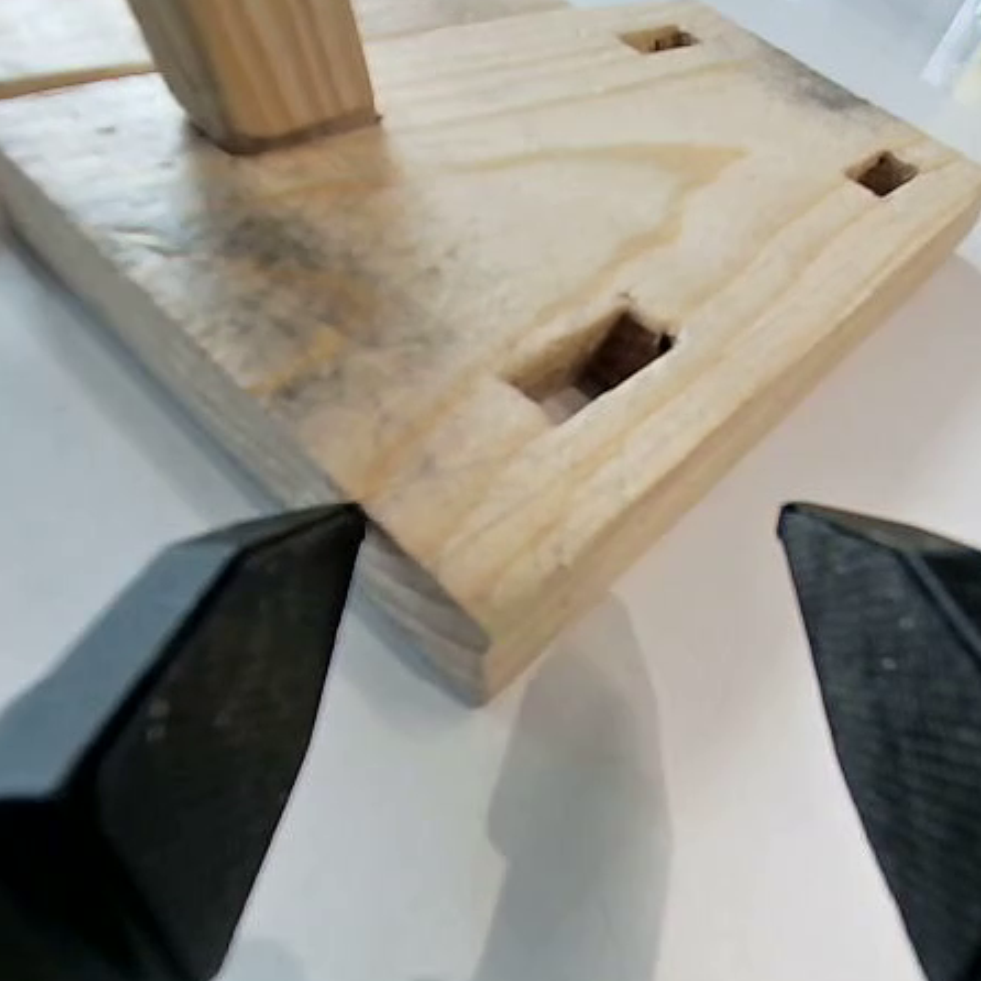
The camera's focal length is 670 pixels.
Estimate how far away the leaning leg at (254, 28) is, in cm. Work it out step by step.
Real size ≈ 3.6 cm
Opposite edges: (149, 54), (351, 6)
Size in pixels = √((351 − 149)² + (54 − 6)²) = 208 px
Distance = focal length × real size ÷ size in pixels = 670 × 3.6 ÷ 208 = 11.6 cm
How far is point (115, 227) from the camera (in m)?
0.108
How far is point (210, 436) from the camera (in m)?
0.120
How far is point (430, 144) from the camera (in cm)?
14.4
